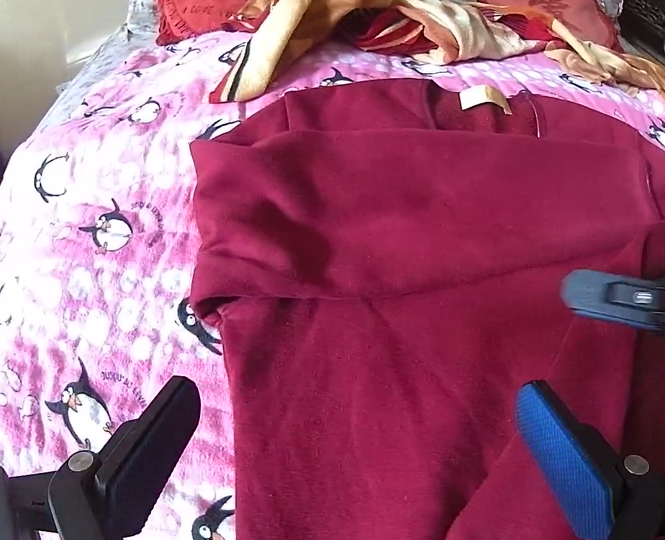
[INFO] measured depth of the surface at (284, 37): 29.5 cm
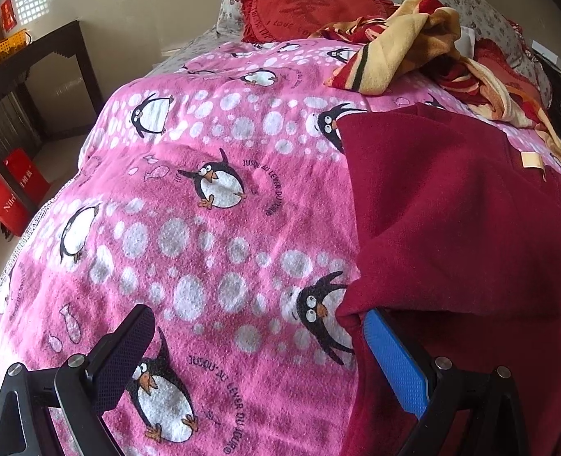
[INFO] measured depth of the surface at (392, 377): 7.6 cm
